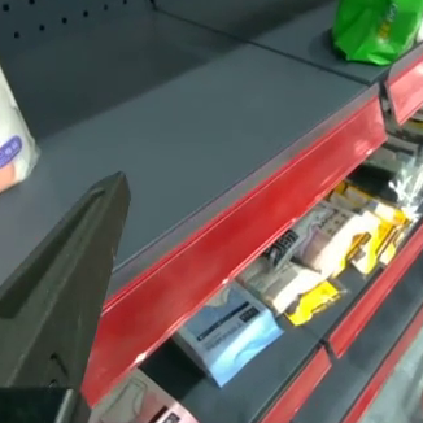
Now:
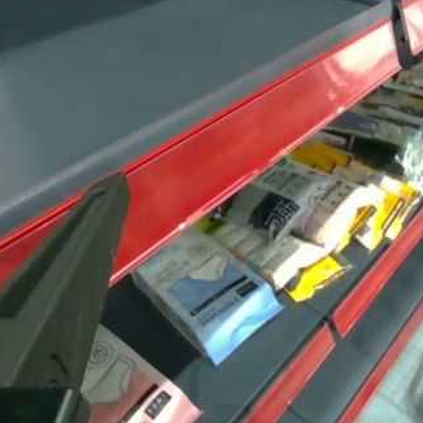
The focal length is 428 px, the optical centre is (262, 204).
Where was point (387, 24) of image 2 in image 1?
[374, 101]
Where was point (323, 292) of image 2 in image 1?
[320, 316]
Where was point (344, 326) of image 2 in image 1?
[340, 347]
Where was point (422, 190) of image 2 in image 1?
[414, 217]
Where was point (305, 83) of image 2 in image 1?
[302, 169]
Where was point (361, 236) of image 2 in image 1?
[356, 262]
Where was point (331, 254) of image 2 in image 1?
[328, 280]
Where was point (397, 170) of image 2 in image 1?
[391, 197]
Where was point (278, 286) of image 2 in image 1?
[278, 311]
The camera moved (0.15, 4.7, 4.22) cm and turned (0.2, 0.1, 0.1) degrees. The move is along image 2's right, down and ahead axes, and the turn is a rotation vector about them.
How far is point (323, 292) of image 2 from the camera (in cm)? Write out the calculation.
In image 1: (320, 316)
Lens distortion: small
With the camera's turn undone = (320, 316) rotated by (-0.2, -0.1, -0.1) degrees = (319, 317)
Parallax in y = 317 − 292 = 25 px
Pixels from centre = 317 − 204 = 113 px
Depth = (focal length × move down − pixels from centre × move ahead) / parallax = (428 × 4.7 − 113 × 4.22) / 25 = (2011.6 − 476.86) / 25 = 1534.74 / 25 = 61.4 cm
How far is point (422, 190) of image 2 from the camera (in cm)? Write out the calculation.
In image 1: (414, 217)
Lens distortion: small
With the camera's turn undone = (414, 217) rotated by (-0.2, -0.1, -0.1) degrees = (413, 218)
Parallax in y = 218 − 190 = 28 px
Pixels from centre = 218 − 204 = 14 px
Depth = (focal length × move down − pixels from centre × move ahead) / parallax = (428 × 4.7 − 14 × 4.22) / 28 = (2011.6 − 59.08) / 28 = 1952.52 / 28 = 69.7 cm
